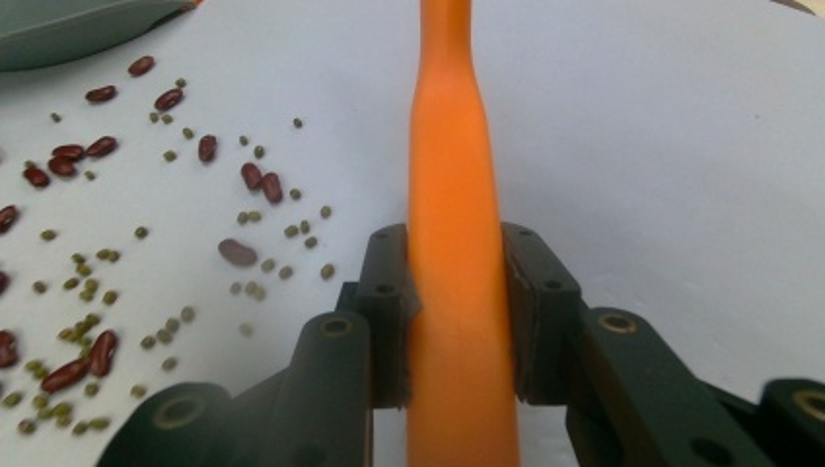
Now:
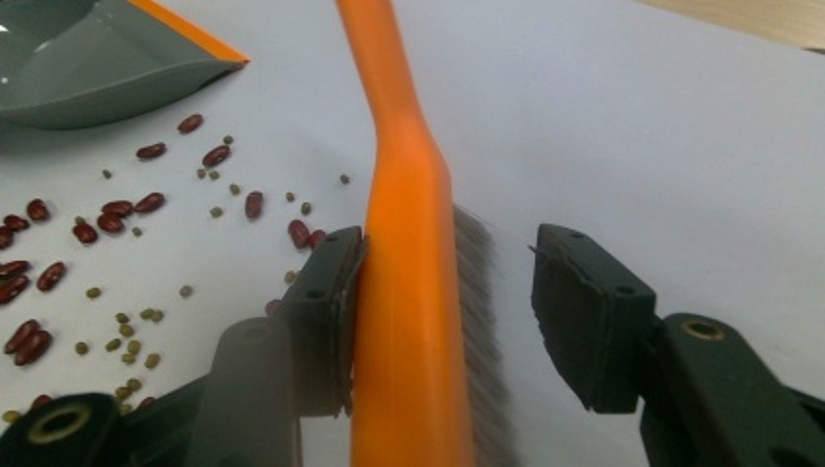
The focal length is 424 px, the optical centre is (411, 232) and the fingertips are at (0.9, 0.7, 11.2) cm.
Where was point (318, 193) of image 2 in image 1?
[271, 137]
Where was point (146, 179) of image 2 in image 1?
[97, 123]
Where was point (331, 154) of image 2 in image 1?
[285, 98]
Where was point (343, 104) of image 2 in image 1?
[298, 46]
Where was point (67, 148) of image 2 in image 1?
[12, 91]
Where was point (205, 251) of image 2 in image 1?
[159, 194]
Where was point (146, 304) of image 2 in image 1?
[102, 245]
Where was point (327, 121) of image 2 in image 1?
[282, 64]
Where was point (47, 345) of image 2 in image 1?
[5, 285]
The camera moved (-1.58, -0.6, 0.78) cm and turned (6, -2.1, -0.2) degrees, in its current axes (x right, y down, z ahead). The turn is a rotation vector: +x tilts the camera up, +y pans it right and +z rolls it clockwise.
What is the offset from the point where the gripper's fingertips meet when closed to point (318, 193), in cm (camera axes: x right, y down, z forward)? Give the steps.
In image 1: (271, 137)
Lens distortion: small
With the camera's turn undone = (271, 137) rotated by (-6, 2.1, 0.2) degrees = (291, 183)
Parallax in x = 291 - 318 = -27 px
Pixels from centre = 291 - 411 = -120 px
Depth = (focal length · move right - pixels from centre · move ahead) / parallax = (424 · (-1.58) - (-120) · 0.78) / (-27) = (-669.92 - (-93.6)) / (-27) = -576.32 / (-27) = 21.3 cm
Right of the camera = (x - centre x) · depth / focal length = (318 - 411) · 21.3 / 424 = -4.7 cm
Down from the camera = (y - centre y) · depth / focal length = (193 - 232) · 21.3 / 424 = -2.0 cm
Offset = (right, down, depth) - fingertips = (-4.7, -2.0, 21.3) - (0.9, 0.7, 11.2) = (-5.6, -2.7, 10.1) cm
Is that point where the fingertips would close? no
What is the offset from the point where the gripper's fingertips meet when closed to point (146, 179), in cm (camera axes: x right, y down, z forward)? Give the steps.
In image 1: (97, 123)
Lens distortion: small, but the parallax is too slight for a reliable depth
Depth ≈ 22.6 cm
Right of the camera = (x - centre x) · depth / focal length = (146 - 411) · 22.6 / 424 = -14.1 cm
Down from the camera = (y - centre y) · depth / focal length = (179 - 232) · 22.6 / 424 = -2.8 cm
Offset = (right, down, depth) - fingertips = (-14.1, -2.8, 22.6) - (0.9, 0.7, 11.2) = (-15.0, -3.5, 11.4) cm
Is that point where the fingertips would close? no
